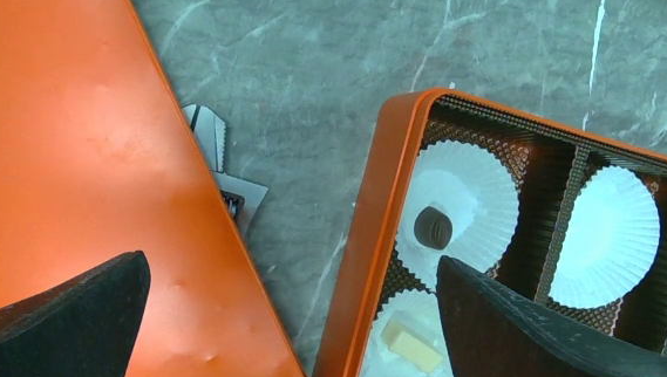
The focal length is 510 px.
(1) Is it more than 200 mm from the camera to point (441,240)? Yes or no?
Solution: yes
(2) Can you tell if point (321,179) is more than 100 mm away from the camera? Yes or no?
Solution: yes
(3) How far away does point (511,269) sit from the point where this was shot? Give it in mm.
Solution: Along the camera's viewing axis, point (511,269) is 317 mm out.
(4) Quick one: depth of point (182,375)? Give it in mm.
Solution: From the lens, point (182,375) is about 278 mm away.
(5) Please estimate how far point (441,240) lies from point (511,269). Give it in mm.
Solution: From point (441,240) to point (511,269) it is 48 mm.
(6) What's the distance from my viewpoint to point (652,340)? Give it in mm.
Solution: The camera is separated from point (652,340) by 331 mm.
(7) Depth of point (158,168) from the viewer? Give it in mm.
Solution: The camera is separated from point (158,168) by 268 mm.
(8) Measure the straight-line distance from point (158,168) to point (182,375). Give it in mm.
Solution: The vector from point (158,168) to point (182,375) has a length of 117 mm.
